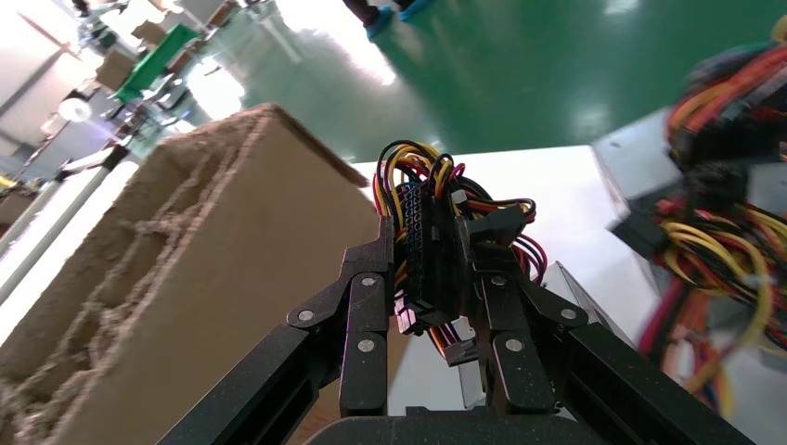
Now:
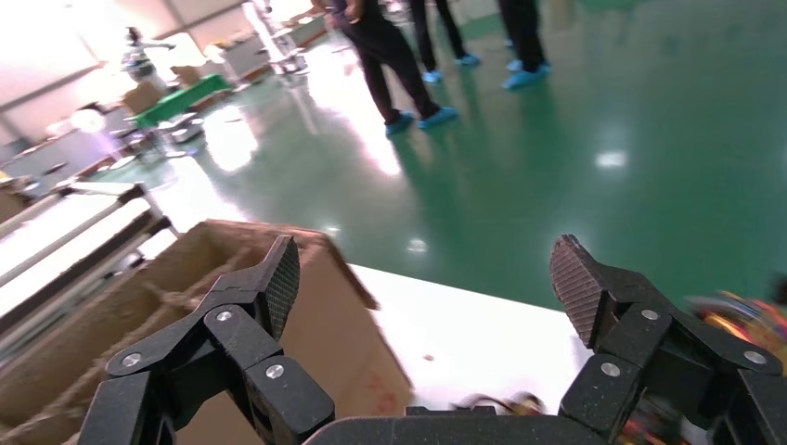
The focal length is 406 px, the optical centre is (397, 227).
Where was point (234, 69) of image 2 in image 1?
[196, 16]
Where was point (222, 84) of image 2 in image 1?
[189, 35]
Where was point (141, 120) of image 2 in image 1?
[122, 95]
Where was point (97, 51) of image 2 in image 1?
[54, 33]
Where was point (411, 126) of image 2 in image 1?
[392, 21]
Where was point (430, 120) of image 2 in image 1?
[411, 9]
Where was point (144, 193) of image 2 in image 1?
[129, 153]
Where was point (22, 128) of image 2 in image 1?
[19, 135]
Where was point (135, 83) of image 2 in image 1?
[102, 58]
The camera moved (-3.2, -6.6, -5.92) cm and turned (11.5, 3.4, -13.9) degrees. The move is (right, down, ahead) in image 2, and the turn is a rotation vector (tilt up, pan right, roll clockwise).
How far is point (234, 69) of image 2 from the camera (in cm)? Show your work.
In image 1: (196, 16)
Lens distortion: small
With the camera's turn undone = (196, 16) rotated by (-11.5, -3.4, 13.9) degrees = (229, 65)
Disparity in x = 229 − 234 = -5 px, too small to triangulate
Depth ≈ 653.3 cm
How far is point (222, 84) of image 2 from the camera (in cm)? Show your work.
In image 1: (189, 35)
Lens distortion: small
With the camera's turn undone = (189, 35) rotated by (-11.5, -3.4, 13.9) degrees = (217, 79)
Disparity in x = 217 − 222 = -5 px, too small to triangulate
Depth ≈ 542.7 cm
